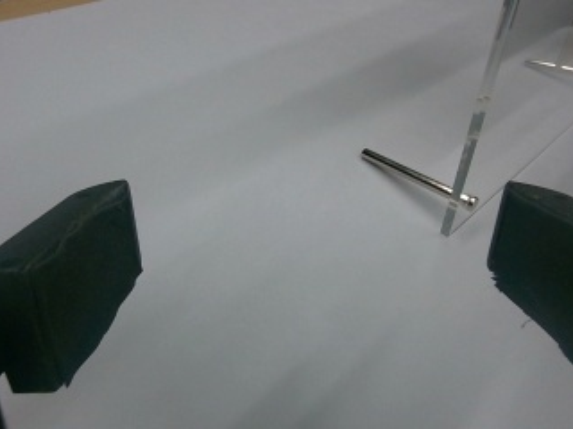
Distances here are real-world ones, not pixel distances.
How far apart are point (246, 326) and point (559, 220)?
11.3 centimetres

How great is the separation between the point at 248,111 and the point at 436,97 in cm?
14.0

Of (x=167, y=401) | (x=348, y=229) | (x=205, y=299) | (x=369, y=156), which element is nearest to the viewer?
(x=167, y=401)

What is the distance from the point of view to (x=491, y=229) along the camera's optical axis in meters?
0.200

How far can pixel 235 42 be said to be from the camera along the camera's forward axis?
0.322 meters

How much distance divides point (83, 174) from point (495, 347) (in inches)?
8.26

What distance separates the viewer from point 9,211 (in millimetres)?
181

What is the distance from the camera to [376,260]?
0.592 ft

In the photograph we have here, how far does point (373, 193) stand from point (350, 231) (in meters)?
0.032

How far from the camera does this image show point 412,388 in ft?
0.465

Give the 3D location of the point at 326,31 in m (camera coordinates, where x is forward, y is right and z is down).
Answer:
(0.350, 0.037, -0.167)

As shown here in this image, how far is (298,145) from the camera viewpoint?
23.3 centimetres

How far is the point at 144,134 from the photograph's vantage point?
0.228 m

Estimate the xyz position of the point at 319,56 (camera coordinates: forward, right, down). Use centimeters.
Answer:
(31.4, 2.7, -12.9)

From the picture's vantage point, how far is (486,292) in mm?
173

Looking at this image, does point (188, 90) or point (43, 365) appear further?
point (188, 90)

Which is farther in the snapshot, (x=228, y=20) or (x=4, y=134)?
(x=228, y=20)
